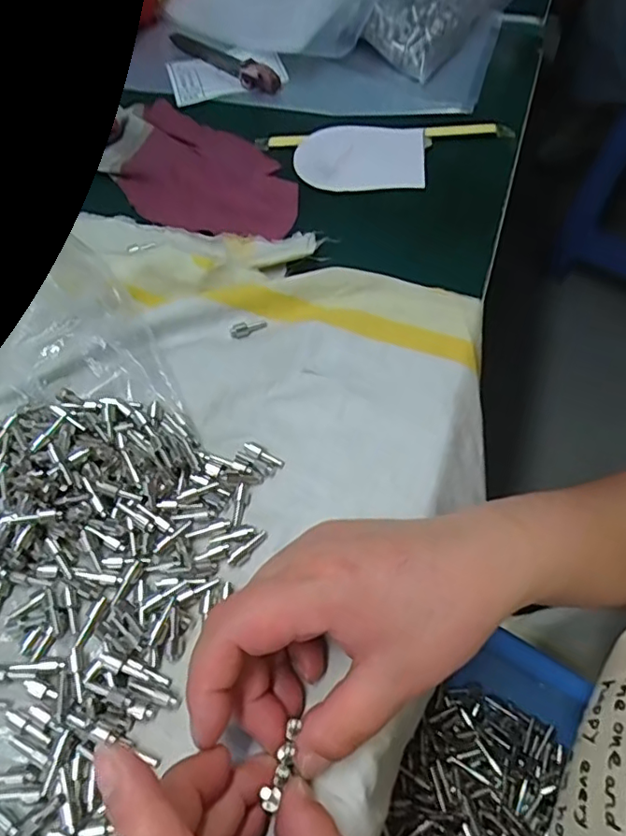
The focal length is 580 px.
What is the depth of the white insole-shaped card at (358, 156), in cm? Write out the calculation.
Edge pixels: (292, 159), (424, 159)
Physical size parallel to the image plane ≈ 10.0 cm
Size in the image = 424 − 292 = 132 px
Distance = focal length × physical size ÷ size in the image = 580 × 10.0 ÷ 132 = 43.9 cm
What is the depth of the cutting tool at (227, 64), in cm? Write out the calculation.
Edge pixels: (170, 38), (281, 85)
Physical size parallel to the image plane ≈ 10.8 cm
Size in the image = √((281 − 170)² + (85 − 38)²) = 121 px
Distance = focal length × physical size ÷ size in the image = 580 × 10.8 ÷ 121 = 51.8 cm
